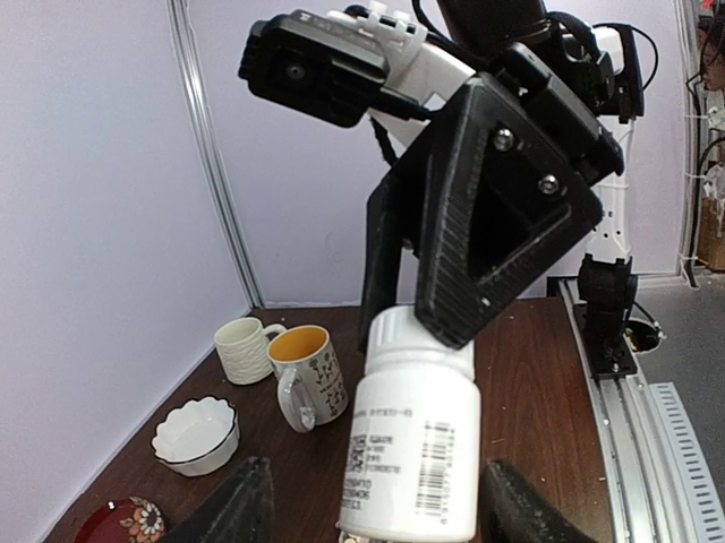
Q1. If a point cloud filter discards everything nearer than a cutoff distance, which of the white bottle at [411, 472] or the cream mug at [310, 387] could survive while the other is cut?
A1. The cream mug

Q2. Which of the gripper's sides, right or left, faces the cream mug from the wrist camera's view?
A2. Left

